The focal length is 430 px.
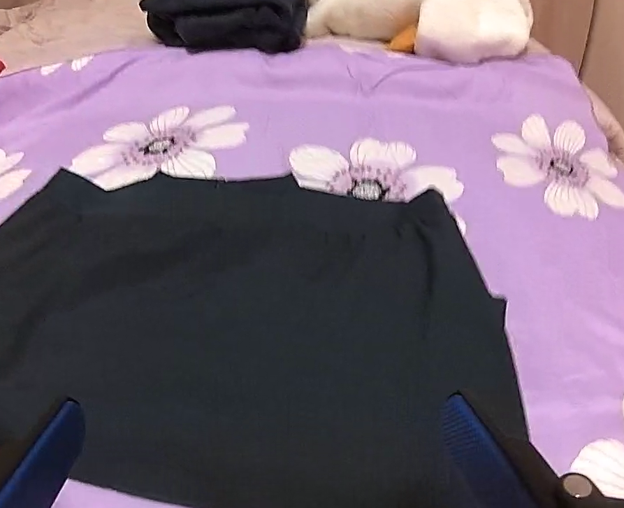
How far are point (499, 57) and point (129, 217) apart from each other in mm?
696

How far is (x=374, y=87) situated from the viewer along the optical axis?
0.673 metres

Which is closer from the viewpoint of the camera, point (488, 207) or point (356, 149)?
point (488, 207)

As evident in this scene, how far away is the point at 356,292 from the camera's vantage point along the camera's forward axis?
0.338 m

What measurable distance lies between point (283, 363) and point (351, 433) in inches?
2.85

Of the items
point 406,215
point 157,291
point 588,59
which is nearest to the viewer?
point 157,291

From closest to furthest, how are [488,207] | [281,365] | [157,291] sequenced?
[281,365], [157,291], [488,207]

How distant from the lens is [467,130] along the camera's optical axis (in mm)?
620

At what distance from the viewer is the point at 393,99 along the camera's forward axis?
2.193 ft

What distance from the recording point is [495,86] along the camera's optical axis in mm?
668

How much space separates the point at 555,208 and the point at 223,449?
47.0 cm

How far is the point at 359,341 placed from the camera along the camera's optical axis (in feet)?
1.013

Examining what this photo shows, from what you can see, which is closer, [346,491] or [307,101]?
[346,491]

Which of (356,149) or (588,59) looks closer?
(356,149)

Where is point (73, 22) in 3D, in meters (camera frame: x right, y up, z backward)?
(-0.647, 0.667, -0.947)

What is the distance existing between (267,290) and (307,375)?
0.085 m

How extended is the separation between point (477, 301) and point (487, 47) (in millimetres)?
573

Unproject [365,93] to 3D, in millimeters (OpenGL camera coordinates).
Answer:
(91, 263, -673)

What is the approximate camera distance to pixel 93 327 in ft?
1.031

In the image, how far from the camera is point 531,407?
11.38 inches

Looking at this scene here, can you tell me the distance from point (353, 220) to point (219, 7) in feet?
1.618

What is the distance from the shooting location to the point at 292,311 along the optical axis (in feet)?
1.100

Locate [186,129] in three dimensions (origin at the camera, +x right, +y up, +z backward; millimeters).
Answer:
(-180, 184, -596)
